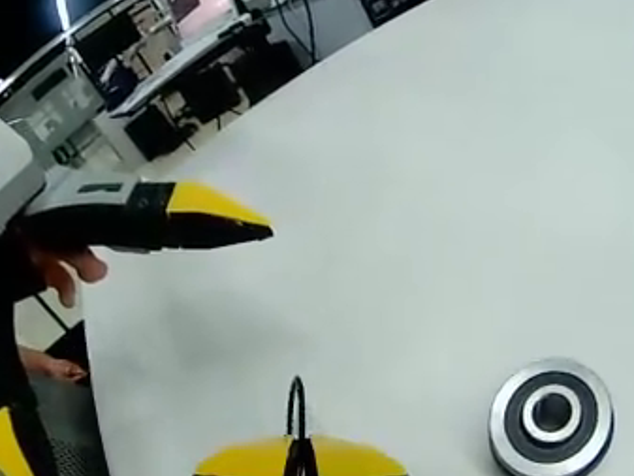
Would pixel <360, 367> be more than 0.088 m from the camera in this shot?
Yes.
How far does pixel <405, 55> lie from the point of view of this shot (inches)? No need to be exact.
Somewhere near 18 in.
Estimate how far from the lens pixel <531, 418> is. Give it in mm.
It's 100 mm away.
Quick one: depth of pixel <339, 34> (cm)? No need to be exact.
207 cm from the camera.
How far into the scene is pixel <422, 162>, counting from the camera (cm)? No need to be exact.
Its depth is about 26 cm.
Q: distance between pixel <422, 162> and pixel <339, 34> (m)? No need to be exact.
Roughly 2.12 m in a straight line.
